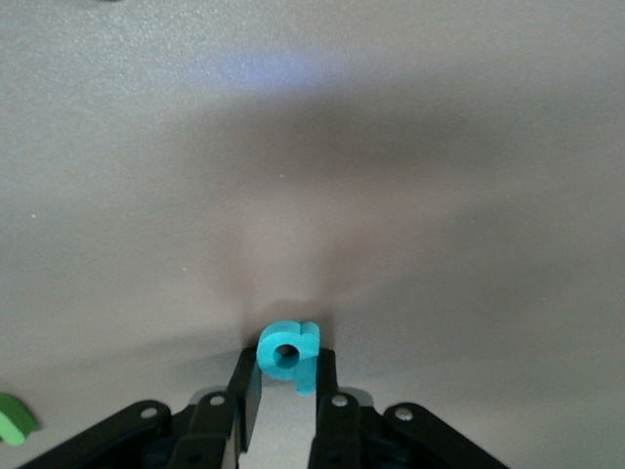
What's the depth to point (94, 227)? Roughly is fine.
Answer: 5 in
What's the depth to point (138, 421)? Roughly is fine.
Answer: 4 in
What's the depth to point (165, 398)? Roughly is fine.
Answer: 6 in
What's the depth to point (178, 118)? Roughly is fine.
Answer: 5 in
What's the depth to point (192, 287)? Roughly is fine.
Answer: 6 in
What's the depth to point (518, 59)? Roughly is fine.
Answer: 5 in
